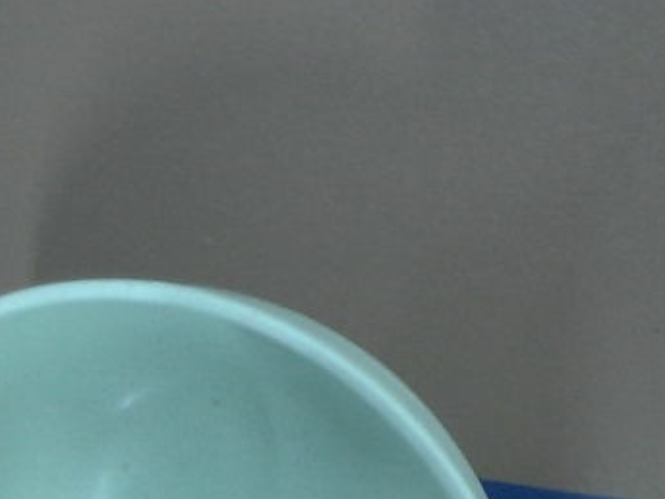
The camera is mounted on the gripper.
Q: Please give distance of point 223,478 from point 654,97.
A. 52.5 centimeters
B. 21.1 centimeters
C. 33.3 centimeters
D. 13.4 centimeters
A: D
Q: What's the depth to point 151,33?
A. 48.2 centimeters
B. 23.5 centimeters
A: B
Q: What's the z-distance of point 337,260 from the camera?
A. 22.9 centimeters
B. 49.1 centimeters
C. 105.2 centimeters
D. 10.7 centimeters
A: A
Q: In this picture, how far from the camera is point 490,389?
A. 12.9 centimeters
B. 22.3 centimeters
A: B
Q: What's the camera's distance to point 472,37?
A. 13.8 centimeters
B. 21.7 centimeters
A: B
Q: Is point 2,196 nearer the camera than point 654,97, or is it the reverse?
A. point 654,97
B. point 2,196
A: A
